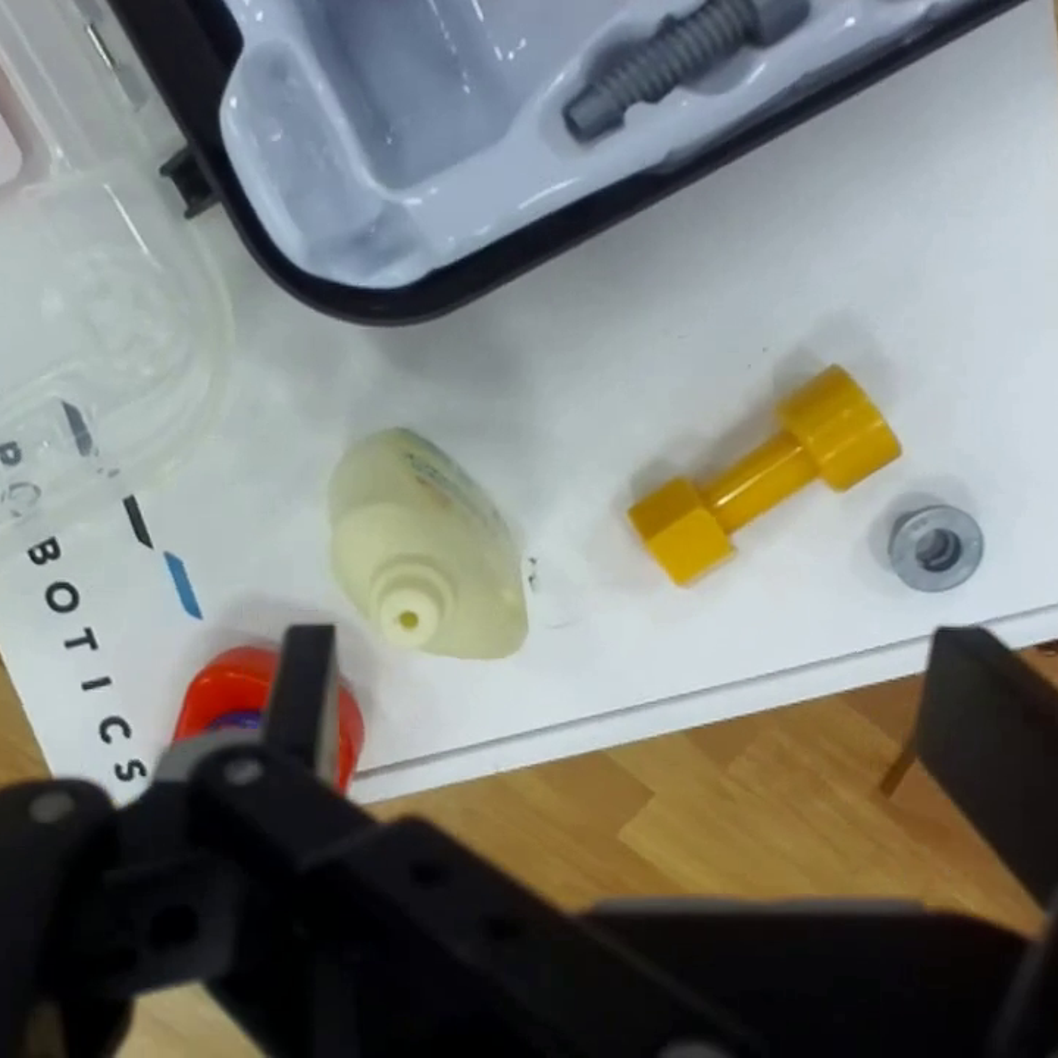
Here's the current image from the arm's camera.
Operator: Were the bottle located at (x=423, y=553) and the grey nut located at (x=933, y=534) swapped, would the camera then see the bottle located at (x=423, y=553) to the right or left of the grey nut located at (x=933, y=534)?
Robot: Right
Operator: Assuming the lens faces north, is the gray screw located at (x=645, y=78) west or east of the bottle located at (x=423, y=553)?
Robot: East
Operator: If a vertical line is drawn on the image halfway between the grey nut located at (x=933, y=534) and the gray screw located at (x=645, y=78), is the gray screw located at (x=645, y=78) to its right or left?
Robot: Left
